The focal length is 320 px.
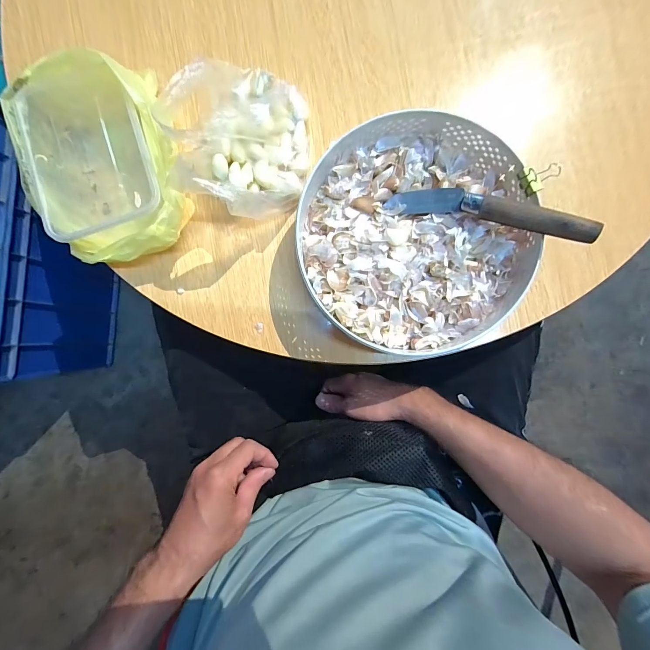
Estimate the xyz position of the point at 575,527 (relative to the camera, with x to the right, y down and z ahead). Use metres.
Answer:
(0.218, 0.177, 0.279)

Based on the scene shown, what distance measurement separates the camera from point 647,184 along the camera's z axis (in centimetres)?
35.8

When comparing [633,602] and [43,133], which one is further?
[43,133]

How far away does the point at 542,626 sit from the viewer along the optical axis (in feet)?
0.656

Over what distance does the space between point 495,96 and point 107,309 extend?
0.972m

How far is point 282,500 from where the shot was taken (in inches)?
14.39

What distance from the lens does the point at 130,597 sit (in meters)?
0.276

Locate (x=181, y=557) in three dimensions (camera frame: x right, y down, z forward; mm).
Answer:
(-130, 210, 289)

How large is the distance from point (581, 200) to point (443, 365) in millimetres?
245

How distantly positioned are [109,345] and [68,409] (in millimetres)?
228

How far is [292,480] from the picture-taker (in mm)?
386

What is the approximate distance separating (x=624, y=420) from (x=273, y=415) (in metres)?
1.002

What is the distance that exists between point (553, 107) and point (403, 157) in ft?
0.636

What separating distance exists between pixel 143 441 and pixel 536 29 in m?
1.133

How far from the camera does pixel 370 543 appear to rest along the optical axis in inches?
10.36

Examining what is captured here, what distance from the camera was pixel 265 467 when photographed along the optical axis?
0.365m

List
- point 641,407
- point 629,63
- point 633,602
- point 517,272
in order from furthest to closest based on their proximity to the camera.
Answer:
1. point 641,407
2. point 629,63
3. point 517,272
4. point 633,602

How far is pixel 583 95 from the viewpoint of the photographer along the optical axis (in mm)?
367

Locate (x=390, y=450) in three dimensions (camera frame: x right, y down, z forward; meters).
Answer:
(0.076, 0.146, 0.372)

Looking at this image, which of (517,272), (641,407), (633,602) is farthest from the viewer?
(641,407)

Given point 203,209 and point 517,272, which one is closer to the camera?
point 517,272

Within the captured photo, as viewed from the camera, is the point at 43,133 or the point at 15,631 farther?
the point at 15,631

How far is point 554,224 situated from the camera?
27.5 cm
